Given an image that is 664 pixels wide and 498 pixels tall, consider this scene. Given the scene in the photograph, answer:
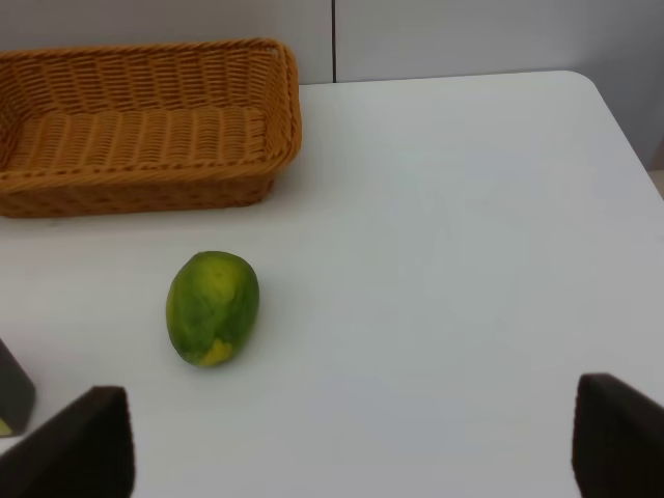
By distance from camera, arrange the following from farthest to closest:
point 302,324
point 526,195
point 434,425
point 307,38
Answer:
point 307,38 → point 526,195 → point 302,324 → point 434,425

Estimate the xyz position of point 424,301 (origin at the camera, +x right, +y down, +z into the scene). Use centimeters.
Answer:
(7.2, 3.7, 47.3)

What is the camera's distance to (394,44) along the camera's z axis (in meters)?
0.662

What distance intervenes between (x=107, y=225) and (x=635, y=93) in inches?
23.80

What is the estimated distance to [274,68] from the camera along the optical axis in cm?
62.0

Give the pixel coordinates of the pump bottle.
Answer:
[10, 399]

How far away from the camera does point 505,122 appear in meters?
0.635

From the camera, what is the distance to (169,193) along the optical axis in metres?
0.514

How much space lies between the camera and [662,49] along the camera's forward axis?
694 mm

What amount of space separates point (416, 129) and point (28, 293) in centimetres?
38.3

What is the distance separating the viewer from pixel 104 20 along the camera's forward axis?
0.617 m

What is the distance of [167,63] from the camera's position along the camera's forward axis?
0.620 metres

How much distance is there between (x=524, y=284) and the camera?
0.484m

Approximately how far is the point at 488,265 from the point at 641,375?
13.3cm

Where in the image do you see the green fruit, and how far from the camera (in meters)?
(213, 307), 0.407 meters

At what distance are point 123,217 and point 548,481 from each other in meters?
0.391

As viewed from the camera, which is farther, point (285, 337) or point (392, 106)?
point (392, 106)

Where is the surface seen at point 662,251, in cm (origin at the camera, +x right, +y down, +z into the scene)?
(26.6, -0.1, 50.6)

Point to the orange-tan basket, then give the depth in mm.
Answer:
[145, 125], 623 mm

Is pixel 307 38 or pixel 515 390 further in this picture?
pixel 307 38
